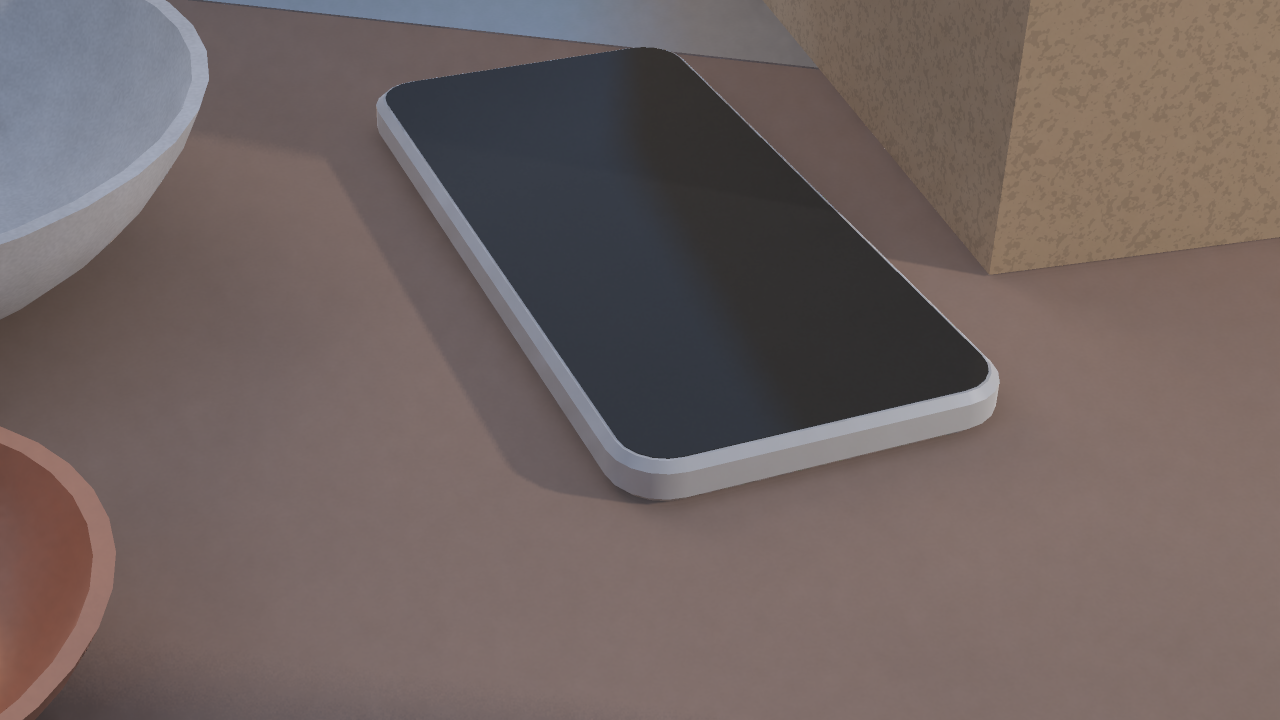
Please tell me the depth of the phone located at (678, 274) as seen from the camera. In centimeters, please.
34.1
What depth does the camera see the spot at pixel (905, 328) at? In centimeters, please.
32.7
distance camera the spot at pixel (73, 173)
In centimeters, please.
36.5
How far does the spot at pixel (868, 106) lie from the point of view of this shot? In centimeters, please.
40.7
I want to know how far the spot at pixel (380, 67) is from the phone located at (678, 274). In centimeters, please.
12.1
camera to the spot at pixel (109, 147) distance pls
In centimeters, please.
36.3
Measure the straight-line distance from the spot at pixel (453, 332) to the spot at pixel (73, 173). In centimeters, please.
8.7
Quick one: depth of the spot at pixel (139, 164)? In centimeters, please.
31.1
